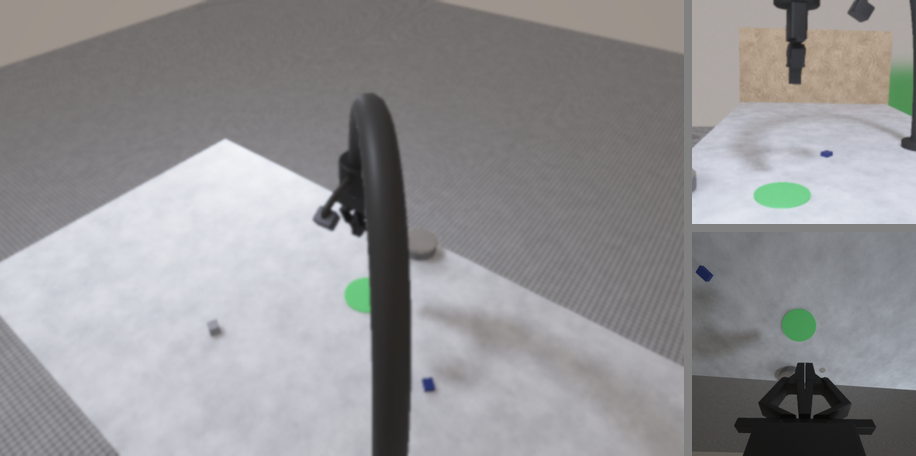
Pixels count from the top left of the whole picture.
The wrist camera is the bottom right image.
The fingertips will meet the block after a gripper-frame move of 8.8 in left, 4.4 in up and 7.0 in forward.
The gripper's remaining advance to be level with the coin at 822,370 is 7.7 in.
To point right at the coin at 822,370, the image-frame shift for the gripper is down.
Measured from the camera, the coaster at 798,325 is 12.2 in away.
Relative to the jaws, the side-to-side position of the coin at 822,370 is 2.6 in right.
